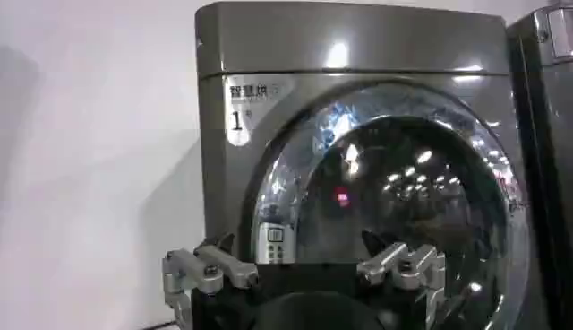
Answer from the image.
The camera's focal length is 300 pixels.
| the spot at (x=442, y=228) depth value (centimeters) | 59 |
| the spot at (x=499, y=175) / the spot at (x=311, y=97) distance (centimeters) | 39 |
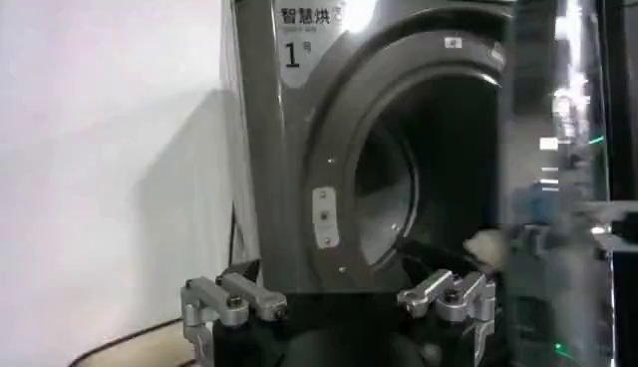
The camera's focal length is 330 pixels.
| the spot at (x=326, y=208) depth value (centimeters) | 46 |
| the spot at (x=112, y=87) / the spot at (x=105, y=75) distance (centimeters) | 4 |
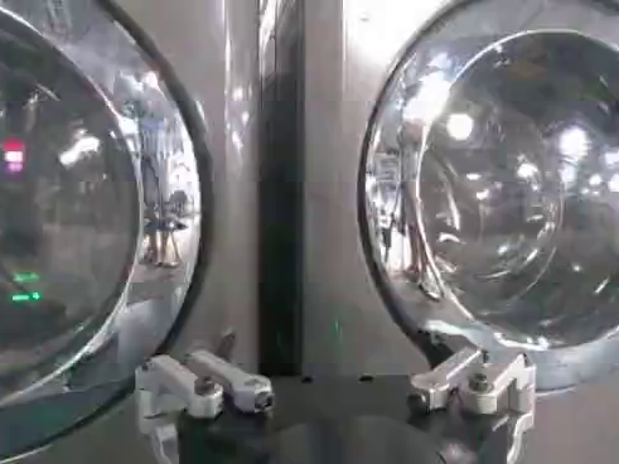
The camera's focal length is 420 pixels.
| the spot at (x=393, y=160) depth value (centimeters) | 56 |
| the spot at (x=420, y=318) / the spot at (x=358, y=220) distance (centimeters) | 16 |
